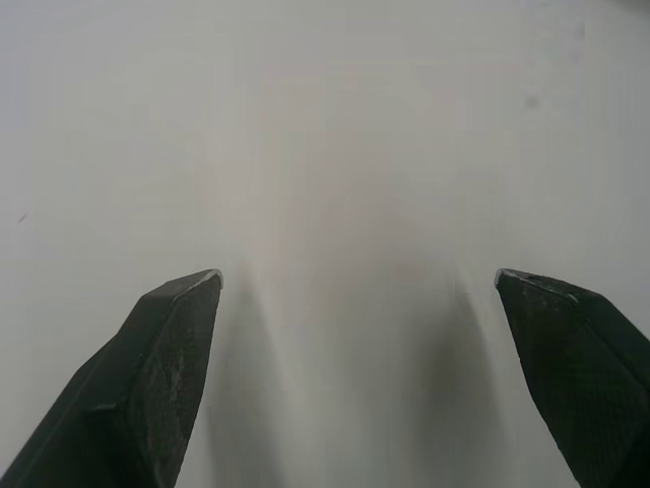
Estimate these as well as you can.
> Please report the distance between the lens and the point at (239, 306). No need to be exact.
12 cm
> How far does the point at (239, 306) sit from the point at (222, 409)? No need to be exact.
3 cm
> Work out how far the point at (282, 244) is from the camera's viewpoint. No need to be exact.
12 cm
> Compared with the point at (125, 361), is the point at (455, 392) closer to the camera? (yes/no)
No
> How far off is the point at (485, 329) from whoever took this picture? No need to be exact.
11 cm
